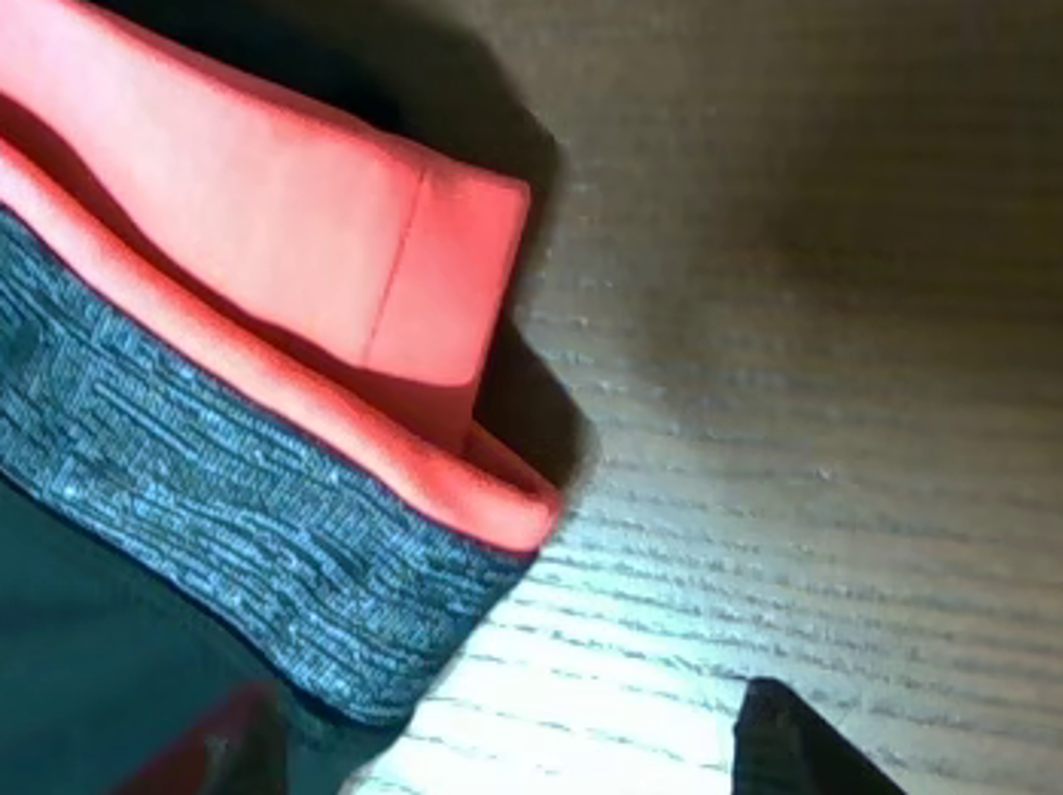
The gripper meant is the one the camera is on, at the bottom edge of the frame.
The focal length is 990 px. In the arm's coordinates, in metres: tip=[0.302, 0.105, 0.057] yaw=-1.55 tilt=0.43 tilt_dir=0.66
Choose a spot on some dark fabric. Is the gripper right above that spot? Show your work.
Dark fabric: pixel (354, 592)
Spot straight below the gripper: (624, 572)
Error right in the image ≈ -0.035 m
Error up in the image ≈ 0.002 m
Image right, in the arm's axes = (cos(yaw), sin(yaw)) = (cos(-1.55), sin(-1.55)) = (0.021, -1.000)
Image up, in the arm's axes = (-sin(yaw), cos(yaw)) = (1.000, 0.021)
Move = error right × image right + error up × image up = -0.035 × (0.021, -1.000) + 0.002 × (1.000, 0.021) = (0.001, 0.035) m
Goal = tip + move = (0.302, 0.105) + (0.001, 0.035) = (0.303, 0.140) m
Distance to move = √(0.001² + 0.035²) = 0.035 m
Lined up (within 0.02 m)? 0.035 ≥ 0.02, so no
